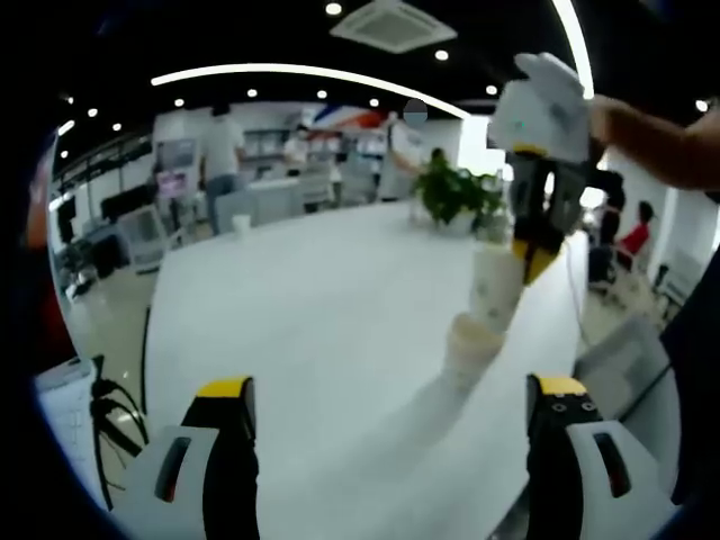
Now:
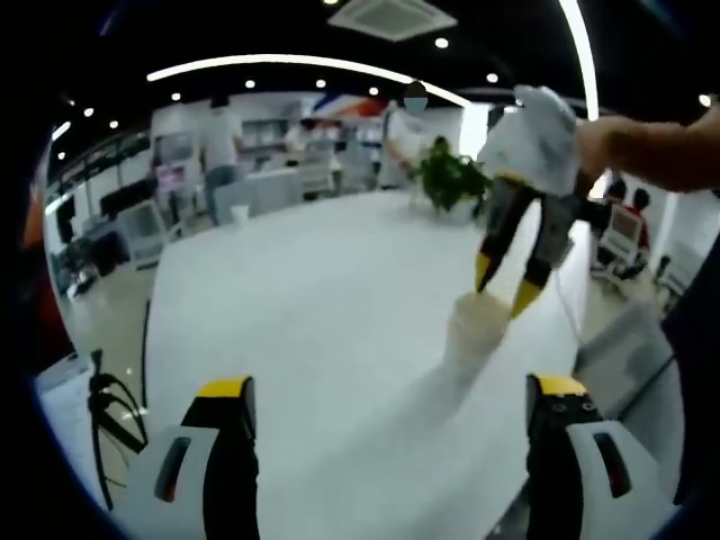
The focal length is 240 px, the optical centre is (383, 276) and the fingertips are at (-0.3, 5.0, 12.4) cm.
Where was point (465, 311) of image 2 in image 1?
[464, 324]
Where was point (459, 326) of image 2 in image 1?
[458, 340]
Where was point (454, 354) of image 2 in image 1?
[453, 366]
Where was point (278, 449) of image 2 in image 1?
[279, 452]
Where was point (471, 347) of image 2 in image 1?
[470, 359]
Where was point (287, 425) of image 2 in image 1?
[287, 430]
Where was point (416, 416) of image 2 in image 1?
[416, 424]
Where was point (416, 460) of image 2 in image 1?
[417, 467]
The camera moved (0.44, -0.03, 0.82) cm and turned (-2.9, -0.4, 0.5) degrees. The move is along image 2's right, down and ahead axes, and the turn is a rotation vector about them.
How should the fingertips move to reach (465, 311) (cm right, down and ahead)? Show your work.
Match in image 1: (464, 324)
Lens distortion: small
Corrected for the turn = (464, 324) rotated by (2.9, 0.4, -0.5) degrees = (466, 311)
Shift in x = 466 - 465 = 1 px, too small to triangulate
Depth ≈ 27.3 cm
Right of the camera ≈ 9.7 cm
Down from the camera ≈ 4.1 cm
Offset = (right, down, depth) - fingertips = (9.7, 4.1, 27.3) - (-0.3, 5.0, 12.4) = (10.0, -0.9, 14.9) cm
Would the fingertips close on that exact spot? no
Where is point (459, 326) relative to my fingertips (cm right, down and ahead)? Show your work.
Match in image 1: (458, 340)
Lens distortion: small
Corrected for the turn = (458, 340) rotated by (2.9, 0.4, -0.5) degrees = (459, 327)
Shift in y = 327 - 326 = 1 px, too small to triangulate
Depth ≈ 26.1 cm
Right of the camera ≈ 8.7 cm
Down from the camera ≈ 5.7 cm
Offset = (right, down, depth) - fingertips = (8.7, 5.7, 26.1) - (-0.3, 5.0, 12.4) = (9.0, 0.7, 13.7) cm
Would the fingertips close on that exact spot? no
